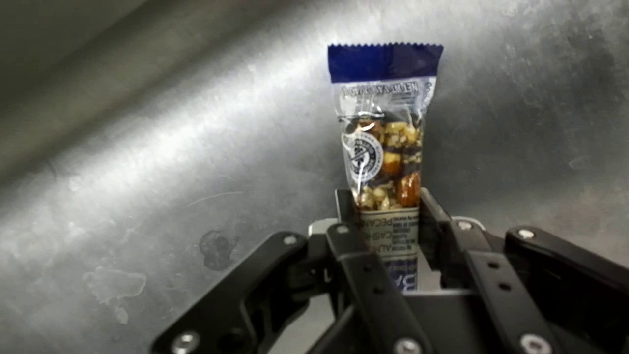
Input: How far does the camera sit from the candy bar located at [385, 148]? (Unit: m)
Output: 0.14 m or so.
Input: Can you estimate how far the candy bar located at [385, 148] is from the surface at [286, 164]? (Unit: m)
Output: The distance is about 0.06 m.
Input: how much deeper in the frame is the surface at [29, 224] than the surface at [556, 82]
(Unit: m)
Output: The gap is 0.03 m.
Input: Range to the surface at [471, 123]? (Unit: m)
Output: It's about 0.18 m away.
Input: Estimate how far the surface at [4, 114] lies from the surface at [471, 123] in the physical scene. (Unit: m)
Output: approx 0.24 m
